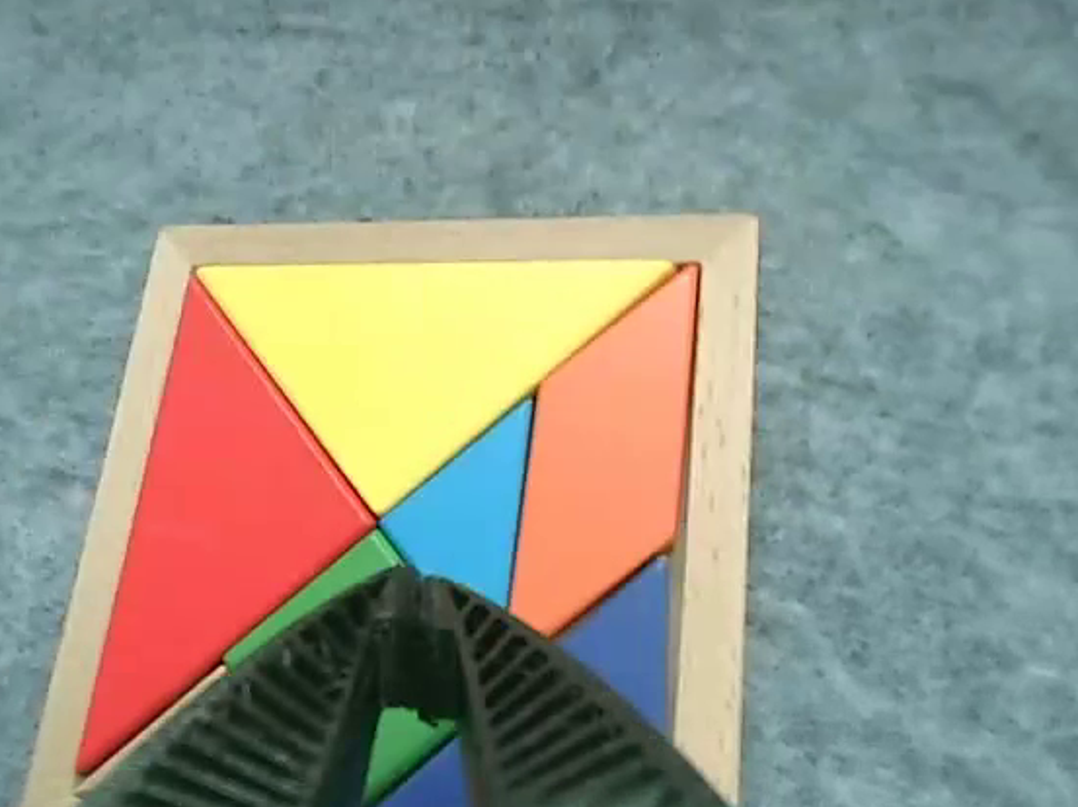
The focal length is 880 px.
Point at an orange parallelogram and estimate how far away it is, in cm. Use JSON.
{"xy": [609, 449], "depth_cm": 14.9}
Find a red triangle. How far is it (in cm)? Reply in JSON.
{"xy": [213, 527], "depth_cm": 16.3}
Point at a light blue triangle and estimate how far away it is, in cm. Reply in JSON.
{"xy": [472, 515], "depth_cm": 15.1}
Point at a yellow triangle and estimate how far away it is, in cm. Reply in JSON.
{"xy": [416, 357], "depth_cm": 16.3}
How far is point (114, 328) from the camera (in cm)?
19.4
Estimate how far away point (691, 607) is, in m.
0.140
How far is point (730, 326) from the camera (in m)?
0.150
